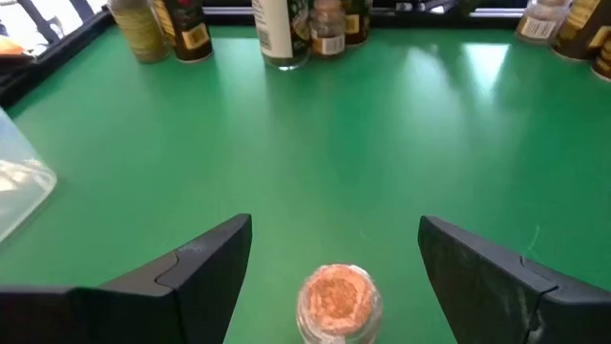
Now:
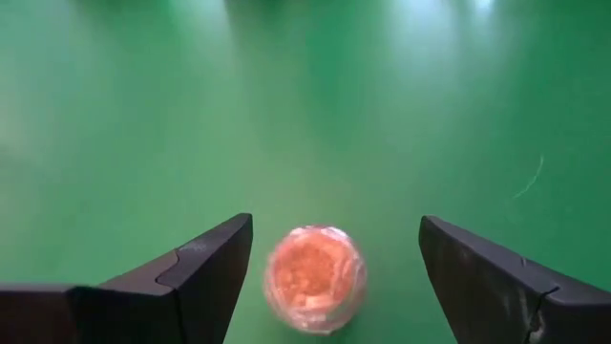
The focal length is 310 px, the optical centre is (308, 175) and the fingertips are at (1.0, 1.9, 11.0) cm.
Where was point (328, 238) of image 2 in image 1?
[352, 272]
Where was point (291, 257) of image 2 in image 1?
[321, 285]
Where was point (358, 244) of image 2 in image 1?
[375, 281]
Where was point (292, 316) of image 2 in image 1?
[320, 335]
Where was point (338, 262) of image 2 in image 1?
[360, 291]
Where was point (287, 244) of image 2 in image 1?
[318, 274]
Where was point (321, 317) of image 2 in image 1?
[344, 337]
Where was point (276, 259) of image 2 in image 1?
[309, 286]
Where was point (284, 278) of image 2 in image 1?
[314, 302]
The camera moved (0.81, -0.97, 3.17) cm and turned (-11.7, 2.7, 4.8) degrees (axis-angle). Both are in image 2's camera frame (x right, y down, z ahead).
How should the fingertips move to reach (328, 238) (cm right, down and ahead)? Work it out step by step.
Same point in image 1: (352, 272)
Lens distortion: small
Corrected for the turn = (352, 272) rotated by (11.7, -2.7, -4.8) degrees = (341, 202)
Parallax in y = 202 − 238 = -36 px
Pixels from centre = 202 − 175 = 27 px
Depth = (focal length × move down − pixels from centre × move ahead) ÷ parallax = (310 × (-0.97) − 27 × 3.17) ÷ (-36) = (-300.7 − 85.59) ÷ (-36) = -386.29 ÷ (-36) = 10.7 cm
Right of the camera = (x − centre x) × depth ÷ focal length = (328 − 308) × 10.7 ÷ 310 = 0.7 cm
Down from the camera = (y − centre y) × depth ÷ focal length = (238 − 175) × 10.7 ÷ 310 = 2.2 cm
From the fingertips = (right, down, depth) − fingertips = (0.7, 2.2, 10.7) − (1.0, 1.9, 11.0) = (-0.3, 0.3, -0.3) cm
Is that point where the fingertips would close? yes
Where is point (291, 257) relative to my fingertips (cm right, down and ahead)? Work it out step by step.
Same point in image 1: (321, 285)
Lens distortion: small
Corrected for the turn = (321, 285) rotated by (11.7, -2.7, -4.8) degrees = (312, 217)
Parallax in y = 217 − 257 = -40 px
Pixels from centre = 217 − 175 = 42 px
Depth = (focal length × move down − pixels from centre × move ahead) ÷ parallax = (310 × (-0.97) − 42 × 3.17) ÷ (-40) = (-300.7 − 133.14) ÷ (-40) = -433.84 ÷ (-40) = 10.8 cm
Right of the camera = (x − centre x) × depth ÷ focal length = (291 − 308) × 10.8 ÷ 310 = -0.6 cm
Down from the camera = (y − centre y) × depth ÷ focal length = (257 − 175) × 10.8 ÷ 310 = 2.9 cm
From the fingertips = (right, down, depth) − fingertips = (-0.6, 2.9, 10.8) − (1.0, 1.9, 11.0) = (-1.6, 1.0, -0.2) cm
Is that point where the fingertips would close? yes
